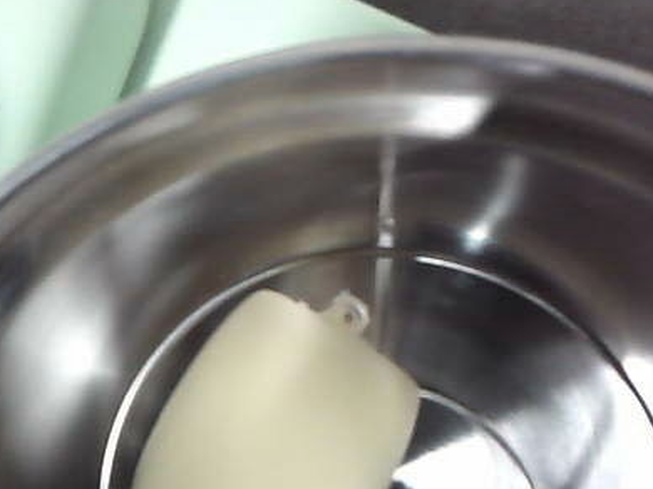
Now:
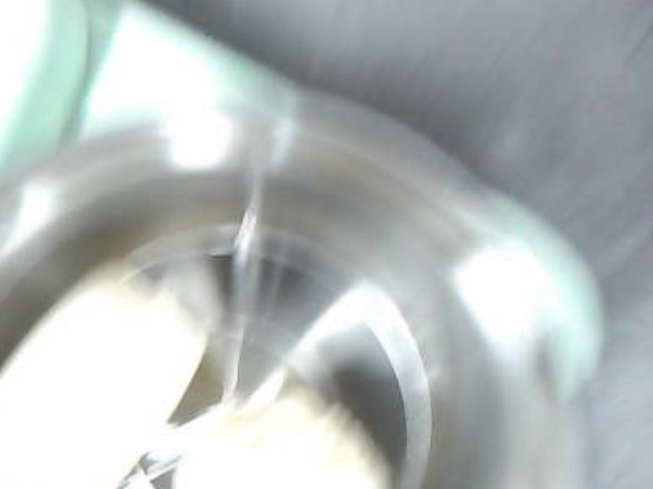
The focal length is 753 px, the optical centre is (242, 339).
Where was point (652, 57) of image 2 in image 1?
out of view
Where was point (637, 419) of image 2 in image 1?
out of view
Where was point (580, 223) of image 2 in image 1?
out of view
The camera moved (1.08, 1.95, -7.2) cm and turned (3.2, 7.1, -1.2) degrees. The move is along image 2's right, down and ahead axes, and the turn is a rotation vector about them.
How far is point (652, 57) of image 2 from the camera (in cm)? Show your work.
Match in image 1: out of view, so can't triangulate
Depth ≈ 28.1 cm
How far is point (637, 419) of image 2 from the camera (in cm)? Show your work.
Match in image 1: out of view, so can't triangulate
Depth ≈ 29.2 cm
